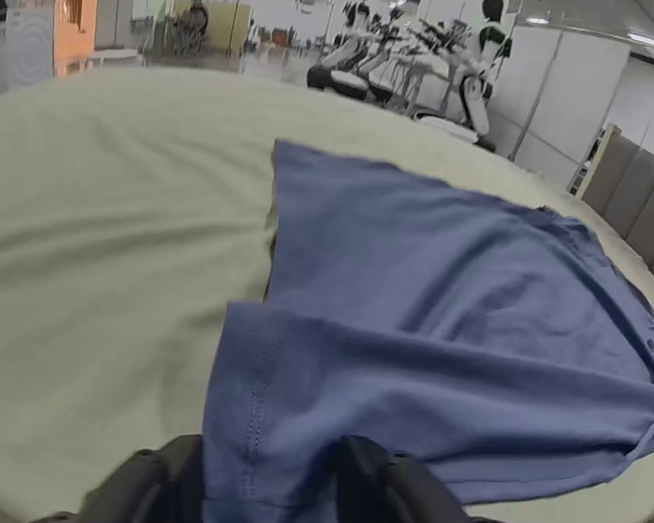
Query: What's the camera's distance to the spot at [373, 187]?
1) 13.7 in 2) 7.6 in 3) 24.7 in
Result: 1
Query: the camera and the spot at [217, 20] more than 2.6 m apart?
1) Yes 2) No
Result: 1
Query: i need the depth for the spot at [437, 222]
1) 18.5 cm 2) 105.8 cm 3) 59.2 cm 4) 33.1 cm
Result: 4
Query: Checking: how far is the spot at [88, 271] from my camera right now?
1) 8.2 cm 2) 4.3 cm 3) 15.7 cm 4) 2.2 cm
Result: 3
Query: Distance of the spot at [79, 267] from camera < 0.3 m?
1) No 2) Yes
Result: 2
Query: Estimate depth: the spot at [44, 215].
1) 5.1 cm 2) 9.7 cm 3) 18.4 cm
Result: 3
